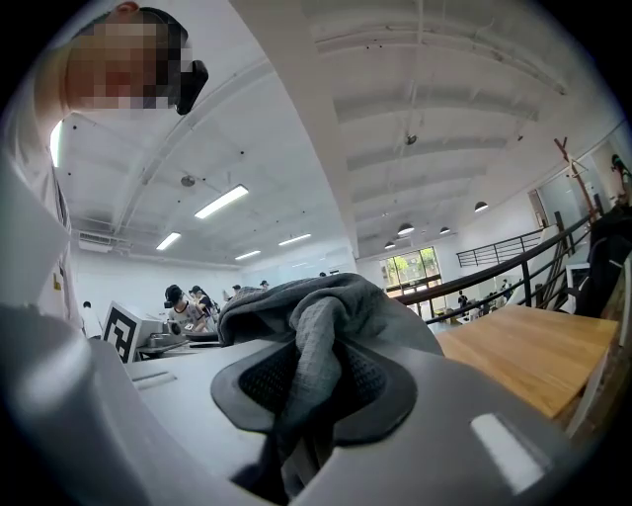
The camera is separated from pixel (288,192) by 149 in.
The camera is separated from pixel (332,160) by 43 in.
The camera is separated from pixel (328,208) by 202 in.
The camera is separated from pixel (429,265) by 245 in.
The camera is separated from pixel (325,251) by 234 in.
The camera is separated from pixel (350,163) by 123 in.
